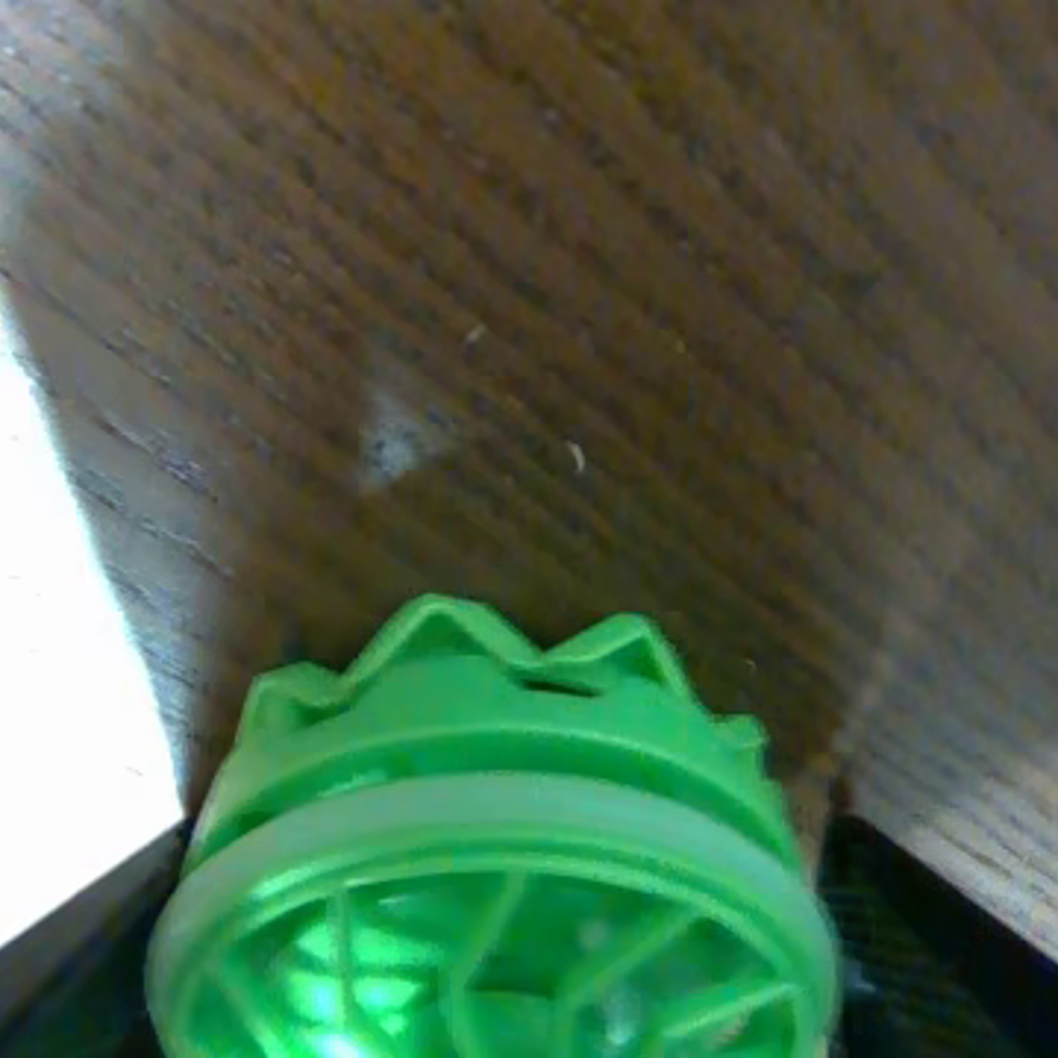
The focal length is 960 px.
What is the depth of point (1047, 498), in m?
0.075
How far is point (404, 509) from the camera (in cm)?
7.4
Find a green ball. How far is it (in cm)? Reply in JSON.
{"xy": [495, 856], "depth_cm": 6.4}
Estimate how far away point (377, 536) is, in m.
0.075
